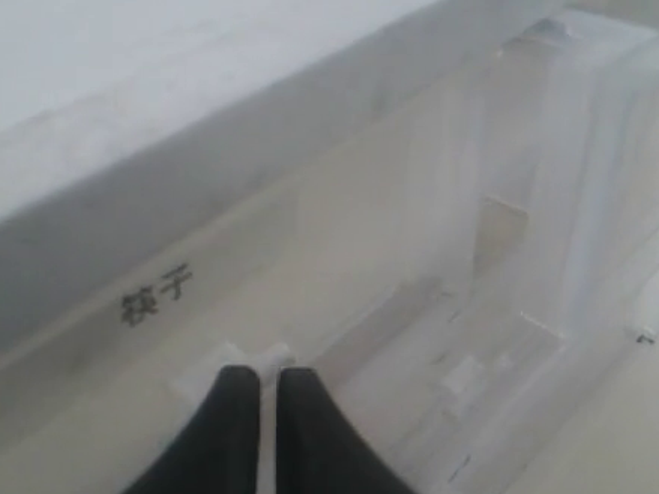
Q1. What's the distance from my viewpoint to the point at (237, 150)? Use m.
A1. around 0.106 meters

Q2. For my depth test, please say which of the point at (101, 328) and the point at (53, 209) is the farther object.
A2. the point at (101, 328)

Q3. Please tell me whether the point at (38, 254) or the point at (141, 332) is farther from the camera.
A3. the point at (141, 332)

